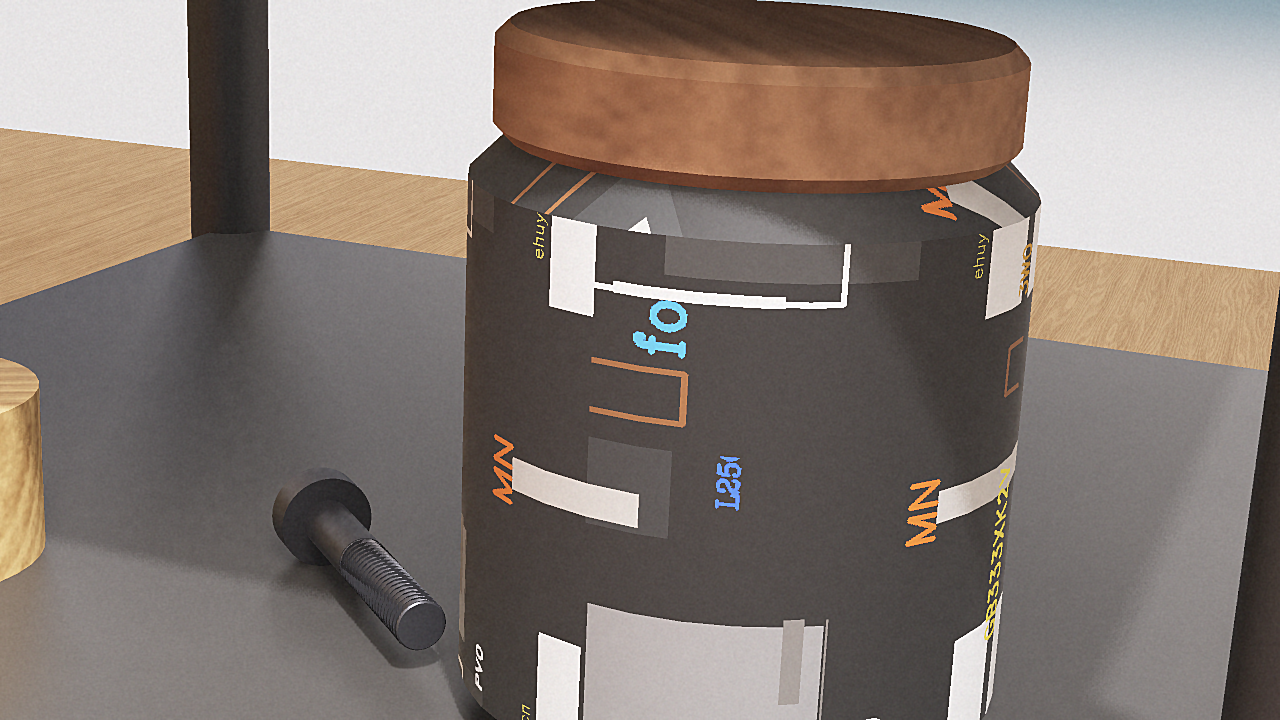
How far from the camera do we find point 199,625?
0.313 meters

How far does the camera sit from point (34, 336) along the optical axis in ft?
1.501

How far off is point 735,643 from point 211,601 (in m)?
0.105

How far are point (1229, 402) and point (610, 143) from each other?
9.71 inches

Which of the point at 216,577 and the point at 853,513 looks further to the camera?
the point at 216,577

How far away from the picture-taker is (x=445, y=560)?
1.123 feet

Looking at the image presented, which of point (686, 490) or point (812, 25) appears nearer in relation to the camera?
point (686, 490)

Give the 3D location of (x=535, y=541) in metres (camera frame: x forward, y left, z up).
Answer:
(0.261, 0.013, -0.023)

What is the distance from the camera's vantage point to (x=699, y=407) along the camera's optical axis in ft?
0.803

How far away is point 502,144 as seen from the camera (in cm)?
26.8

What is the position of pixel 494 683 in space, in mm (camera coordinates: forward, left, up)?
(273, 19, -43)

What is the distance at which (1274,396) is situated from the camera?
187 mm

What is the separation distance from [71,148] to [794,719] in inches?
219.84

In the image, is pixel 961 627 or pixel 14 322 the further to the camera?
pixel 14 322

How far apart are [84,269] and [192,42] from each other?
393.4 centimetres

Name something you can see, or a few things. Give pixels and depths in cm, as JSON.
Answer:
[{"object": "bolt", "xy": [341, 538], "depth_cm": 32.1}]

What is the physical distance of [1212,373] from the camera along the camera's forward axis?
18.50 inches

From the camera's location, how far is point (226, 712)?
285mm
